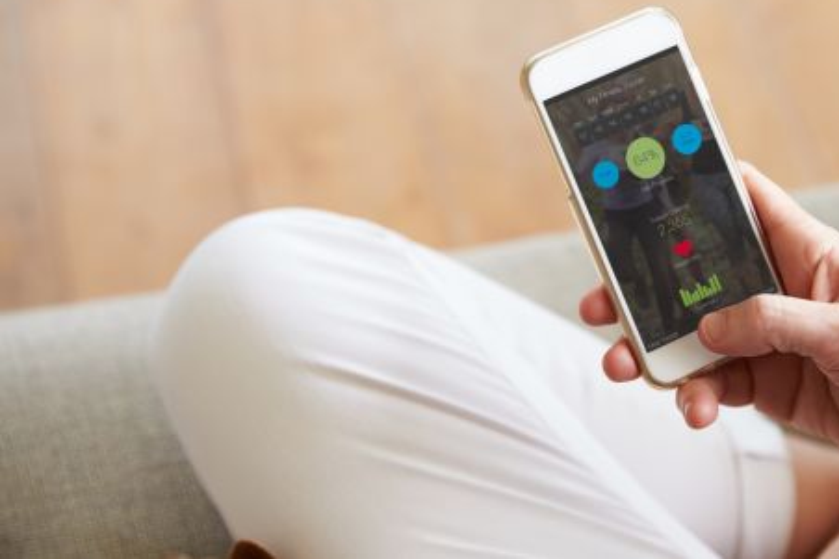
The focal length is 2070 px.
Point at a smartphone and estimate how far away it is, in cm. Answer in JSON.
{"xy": [652, 186], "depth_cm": 77.5}
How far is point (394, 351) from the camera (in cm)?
77.4
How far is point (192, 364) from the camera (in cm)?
77.3
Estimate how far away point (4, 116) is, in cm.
115.7
